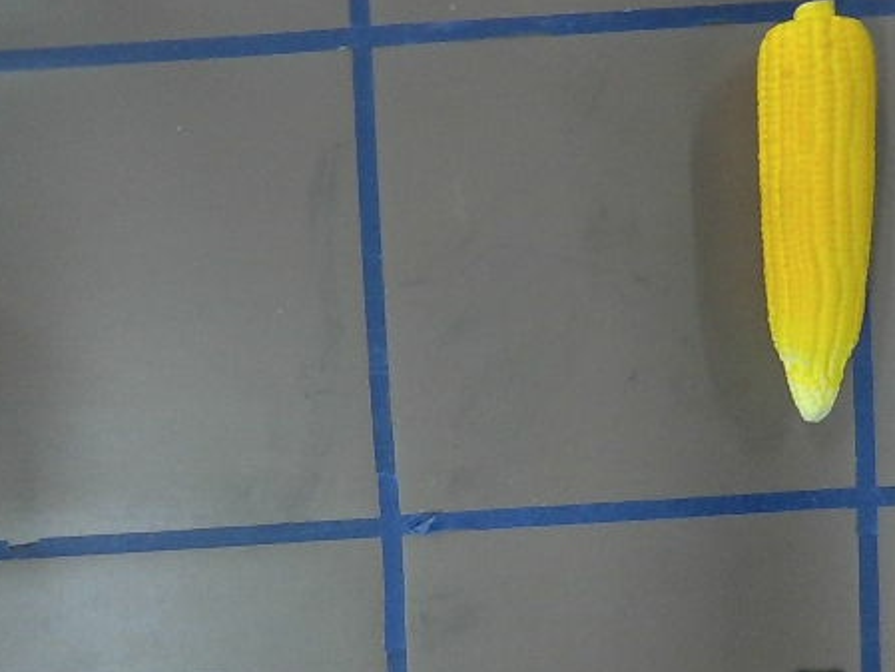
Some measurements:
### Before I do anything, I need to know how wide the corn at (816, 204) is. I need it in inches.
1.9 in

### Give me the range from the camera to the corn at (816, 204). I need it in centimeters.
40.7 cm

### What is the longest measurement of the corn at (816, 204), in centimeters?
18.9 cm

